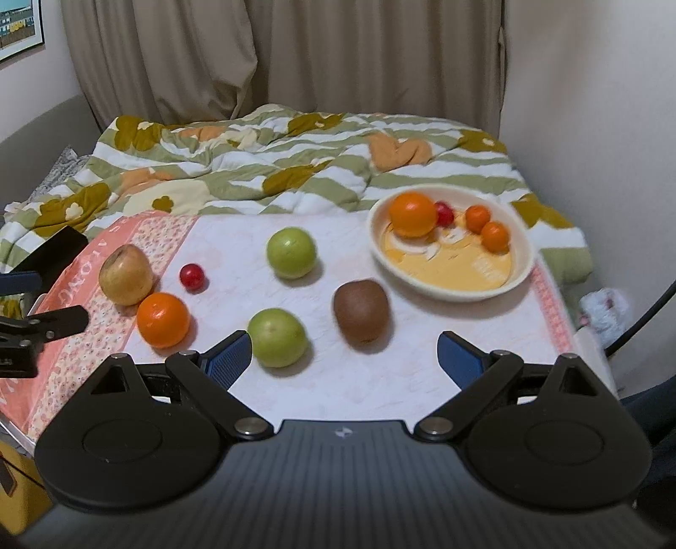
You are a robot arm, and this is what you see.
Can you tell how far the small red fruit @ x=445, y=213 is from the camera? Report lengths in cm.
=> Close to 38.4 centimetres.
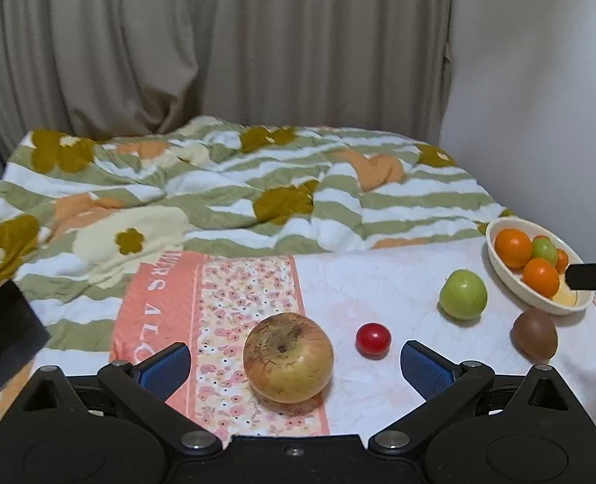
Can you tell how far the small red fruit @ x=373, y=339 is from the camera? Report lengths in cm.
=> Close to 28.6 centimetres.
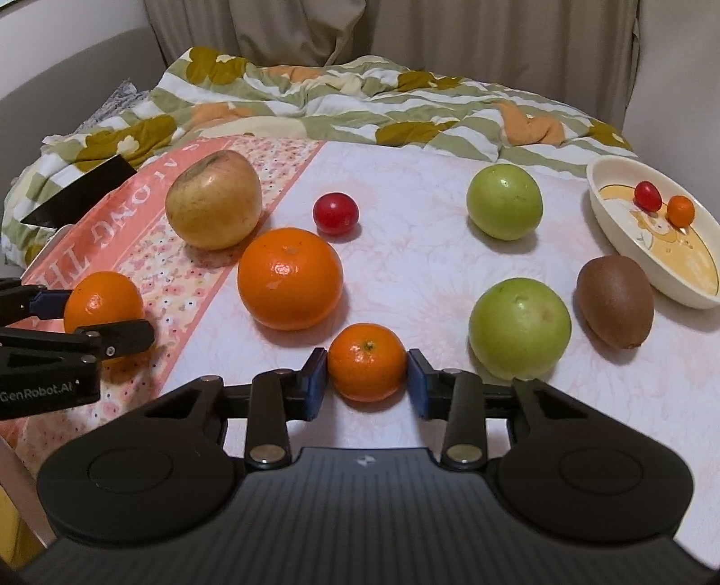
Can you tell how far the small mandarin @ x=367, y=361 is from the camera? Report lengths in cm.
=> Close to 12.7 centimetres.
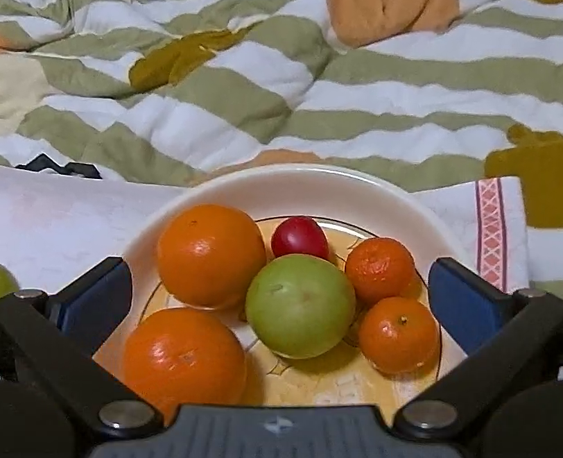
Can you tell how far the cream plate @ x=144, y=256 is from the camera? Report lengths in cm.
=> Close to 29.2 centimetres.
